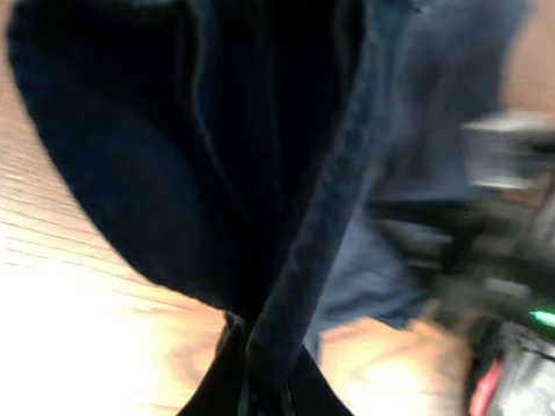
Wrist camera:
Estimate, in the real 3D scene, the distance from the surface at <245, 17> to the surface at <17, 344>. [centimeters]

25.4 cm.

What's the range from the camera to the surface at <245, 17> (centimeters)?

25.0 cm.

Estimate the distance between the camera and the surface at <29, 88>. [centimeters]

20.0 cm.

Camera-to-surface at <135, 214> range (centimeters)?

23.9 cm.

